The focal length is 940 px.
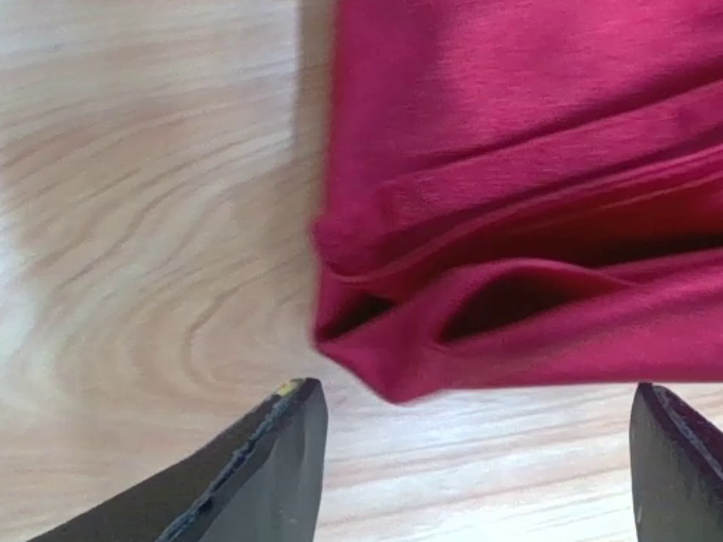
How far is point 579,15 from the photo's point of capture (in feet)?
0.609

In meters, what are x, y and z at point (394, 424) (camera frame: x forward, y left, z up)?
(0.200, -0.007, -0.033)

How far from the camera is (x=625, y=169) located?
0.193 meters

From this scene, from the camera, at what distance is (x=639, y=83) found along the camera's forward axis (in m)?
0.193

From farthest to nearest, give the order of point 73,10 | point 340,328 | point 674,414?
point 340,328, point 73,10, point 674,414

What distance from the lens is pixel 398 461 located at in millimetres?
203

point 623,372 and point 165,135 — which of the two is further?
point 623,372

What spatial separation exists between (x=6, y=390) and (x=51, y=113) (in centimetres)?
5.1

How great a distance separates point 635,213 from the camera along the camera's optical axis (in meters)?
0.197

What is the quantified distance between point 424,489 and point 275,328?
51mm

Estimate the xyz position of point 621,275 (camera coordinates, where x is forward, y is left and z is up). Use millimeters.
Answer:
(193, -55, -1)

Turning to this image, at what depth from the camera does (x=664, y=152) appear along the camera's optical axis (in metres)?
0.194

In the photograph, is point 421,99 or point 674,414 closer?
point 674,414

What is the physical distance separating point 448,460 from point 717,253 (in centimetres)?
7.5

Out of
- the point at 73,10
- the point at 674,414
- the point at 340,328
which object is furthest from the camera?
the point at 340,328

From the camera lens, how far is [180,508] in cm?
9.5

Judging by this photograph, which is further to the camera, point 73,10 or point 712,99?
point 712,99

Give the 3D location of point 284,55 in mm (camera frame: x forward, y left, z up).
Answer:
(175, 13, 39)

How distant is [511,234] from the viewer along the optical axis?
19.1 centimetres

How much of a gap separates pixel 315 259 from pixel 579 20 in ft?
0.233

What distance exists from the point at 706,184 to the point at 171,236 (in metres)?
0.112

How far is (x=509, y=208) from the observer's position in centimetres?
18.9

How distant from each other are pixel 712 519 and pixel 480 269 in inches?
3.68
